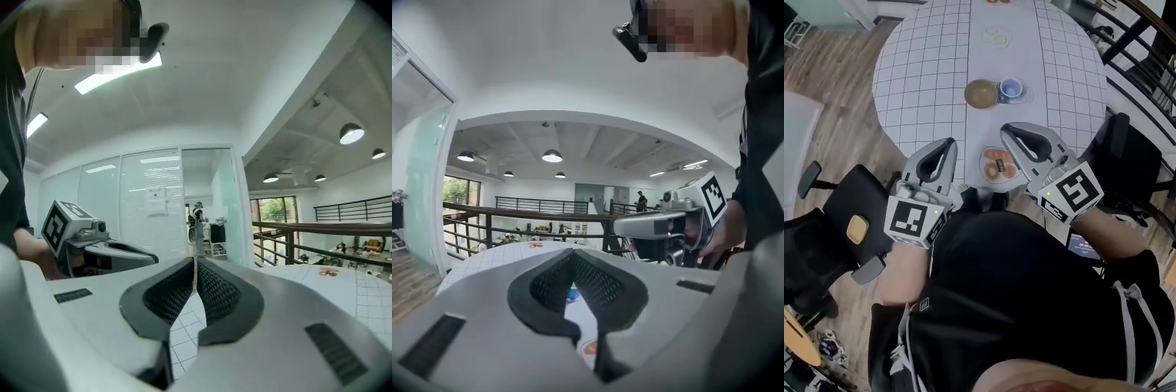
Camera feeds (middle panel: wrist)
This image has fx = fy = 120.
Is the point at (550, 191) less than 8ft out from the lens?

no

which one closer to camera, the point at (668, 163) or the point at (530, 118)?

point at (530, 118)

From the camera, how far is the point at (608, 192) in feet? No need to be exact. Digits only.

21

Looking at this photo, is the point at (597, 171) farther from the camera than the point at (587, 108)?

yes

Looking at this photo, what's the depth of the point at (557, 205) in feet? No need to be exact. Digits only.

19

